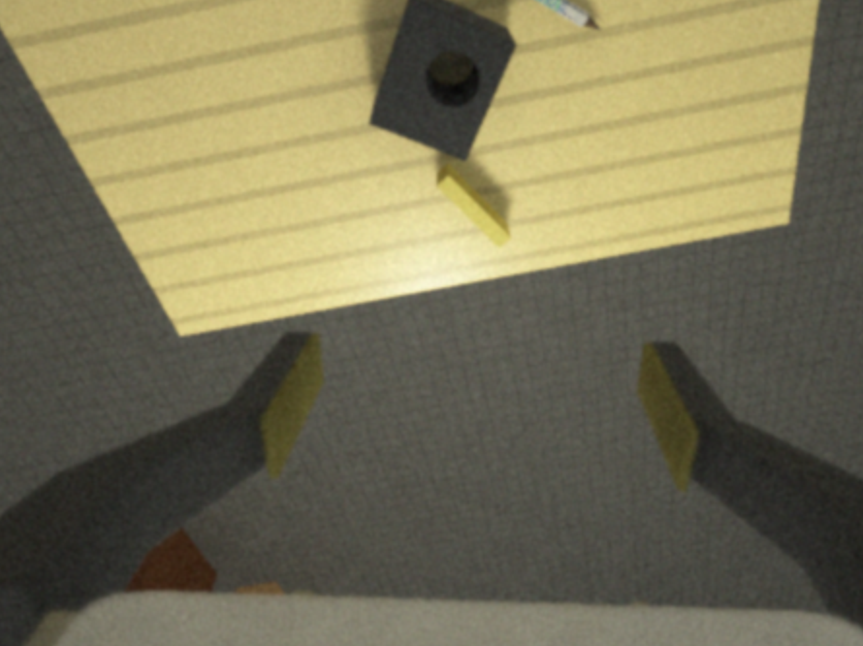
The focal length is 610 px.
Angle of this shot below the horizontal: 54 degrees
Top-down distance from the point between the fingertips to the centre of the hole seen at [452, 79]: 1.0 centimetres
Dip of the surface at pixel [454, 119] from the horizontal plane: 0 degrees
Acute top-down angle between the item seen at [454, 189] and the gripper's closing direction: 47 degrees
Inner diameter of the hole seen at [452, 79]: 3.2 centimetres
